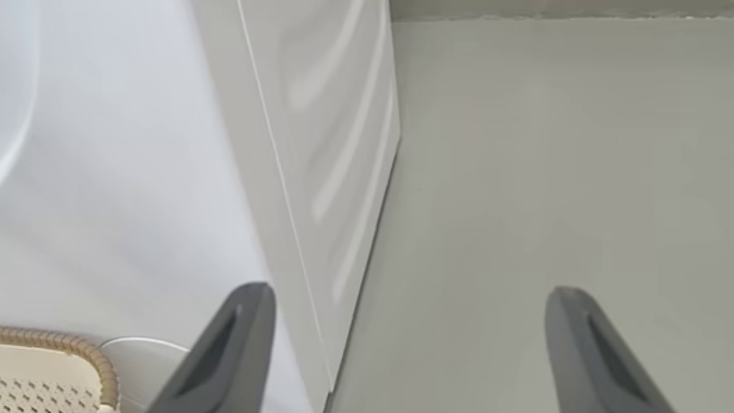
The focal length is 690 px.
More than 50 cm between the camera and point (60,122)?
No.
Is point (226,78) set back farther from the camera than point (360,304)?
No.
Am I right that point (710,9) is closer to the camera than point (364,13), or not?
No.
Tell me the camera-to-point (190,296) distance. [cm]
It's roughly 42.7 cm from the lens.
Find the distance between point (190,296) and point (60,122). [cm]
About 13.4 cm apart.
